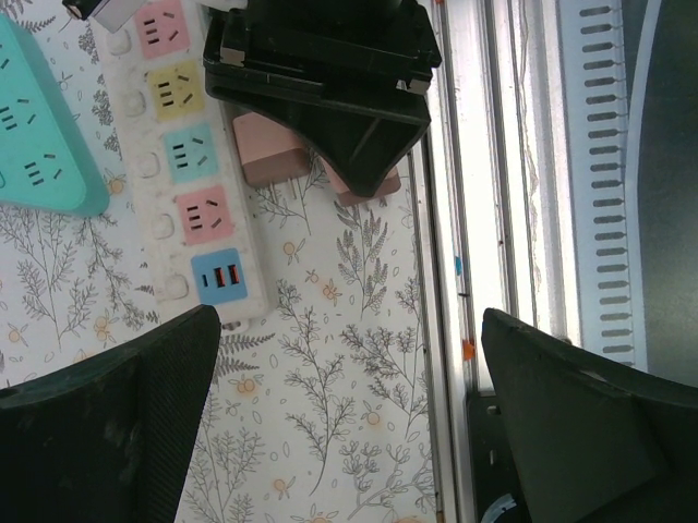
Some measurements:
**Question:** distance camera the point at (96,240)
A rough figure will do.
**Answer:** Approx. 0.32 metres.

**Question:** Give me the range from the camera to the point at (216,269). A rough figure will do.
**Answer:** Approx. 0.28 metres.

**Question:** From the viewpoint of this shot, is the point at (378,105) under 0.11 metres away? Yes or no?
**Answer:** No.

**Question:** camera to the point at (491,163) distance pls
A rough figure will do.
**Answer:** Approx. 0.29 metres.

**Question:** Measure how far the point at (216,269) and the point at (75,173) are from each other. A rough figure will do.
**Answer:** Approx. 0.12 metres.

